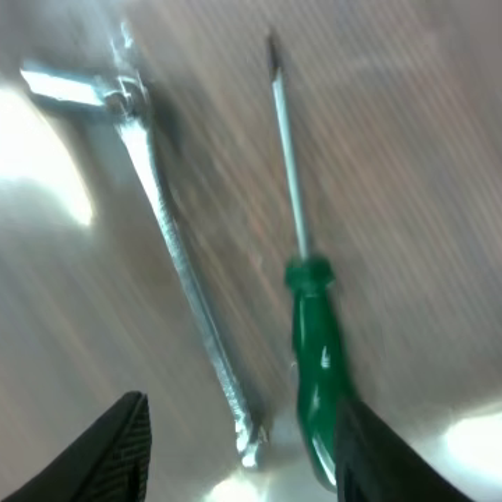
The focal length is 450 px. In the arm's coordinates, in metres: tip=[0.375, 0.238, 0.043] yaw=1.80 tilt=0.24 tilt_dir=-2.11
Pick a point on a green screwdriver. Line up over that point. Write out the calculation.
Green screwdriver: pixel (325, 384)
Where the gripper would land: (273, 310)
Gap right in the image ≈ 0.018 m
Gap up in the image ≈ -0.020 m
Image right, in the arm's axes = (cos(yaw), sin(yaw)) = (cos(1.80), sin(1.80)) = (-0.227, 0.974)
Image up, in the arm's axes = (-sin(yaw), cos(yaw)) = (-0.974, -0.227)
Move = gap right × image right + gap up × image up = 0.018 × (-0.227, 0.974) + (-0.020) × (-0.974, -0.227) = (0.015, 0.022) m
Goal = tip + move = (0.375, 0.238) + (0.015, 0.022) = (0.390, 0.260) m
Length of the move = √(0.015² + 0.022²) = 0.027 m
Lined up before the move (within 0.02 m)? 0.027 ≥ 0.02, so no
